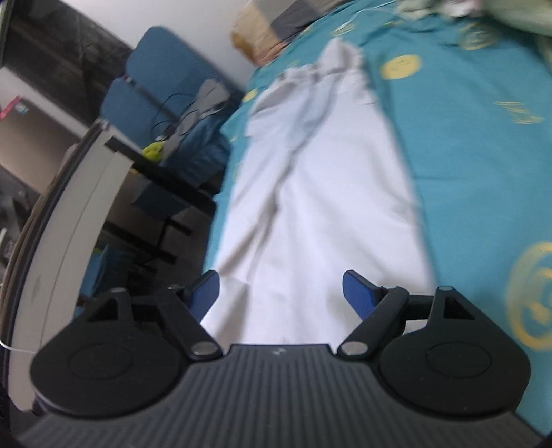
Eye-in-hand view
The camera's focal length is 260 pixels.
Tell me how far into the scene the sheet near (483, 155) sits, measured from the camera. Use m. About 0.191 meters.
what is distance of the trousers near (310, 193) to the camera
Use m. 0.305 meters from the camera.
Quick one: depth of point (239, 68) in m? Maybe 1.160 meters.
